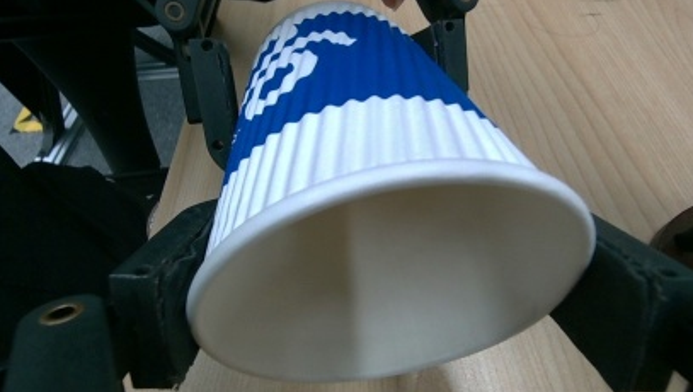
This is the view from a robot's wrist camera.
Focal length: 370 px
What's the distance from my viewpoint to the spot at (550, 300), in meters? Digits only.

0.074

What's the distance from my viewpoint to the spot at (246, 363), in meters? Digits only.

0.072

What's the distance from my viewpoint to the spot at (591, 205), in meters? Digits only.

0.185

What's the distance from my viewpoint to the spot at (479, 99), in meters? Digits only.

0.234

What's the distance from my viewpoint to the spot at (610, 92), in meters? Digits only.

0.230

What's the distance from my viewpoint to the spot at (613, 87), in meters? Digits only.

0.232

